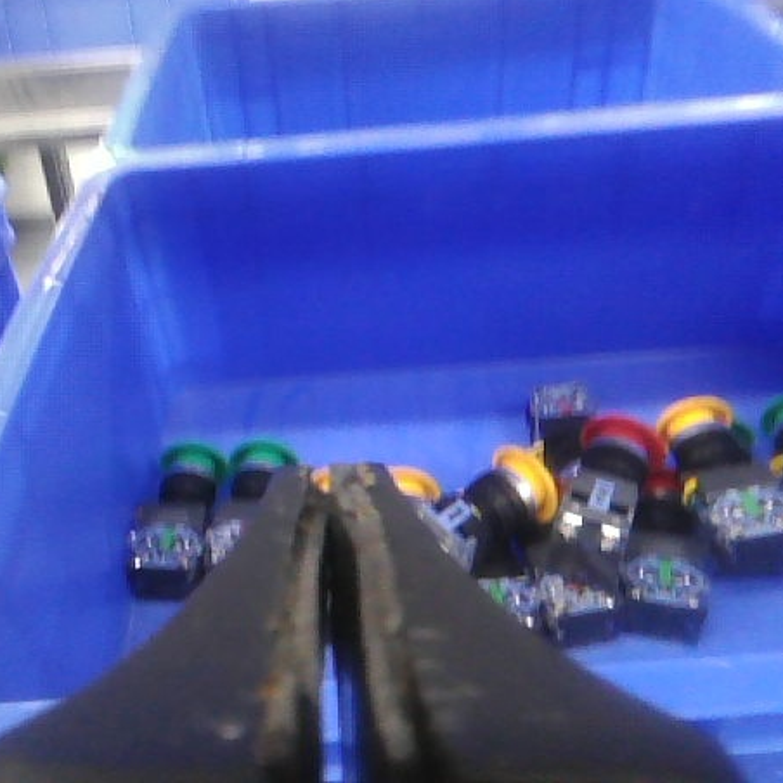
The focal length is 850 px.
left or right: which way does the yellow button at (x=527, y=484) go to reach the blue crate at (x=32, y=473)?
left
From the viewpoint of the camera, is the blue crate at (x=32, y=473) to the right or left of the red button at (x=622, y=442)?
left
